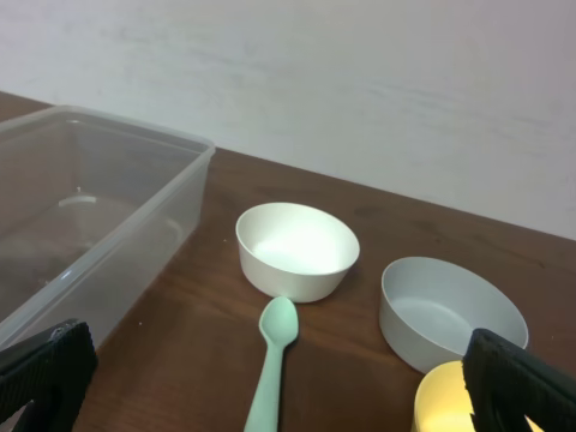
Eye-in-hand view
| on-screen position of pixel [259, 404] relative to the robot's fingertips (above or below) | below |
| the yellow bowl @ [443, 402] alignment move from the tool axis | 11.3 cm right; 15.2 cm down |
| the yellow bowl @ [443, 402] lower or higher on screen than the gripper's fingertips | lower |
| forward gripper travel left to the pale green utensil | 18.2 cm |
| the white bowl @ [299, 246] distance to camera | 41.3 cm |
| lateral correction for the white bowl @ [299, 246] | right |
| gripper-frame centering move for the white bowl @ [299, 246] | 2.5 cm right; 13.1 cm down |
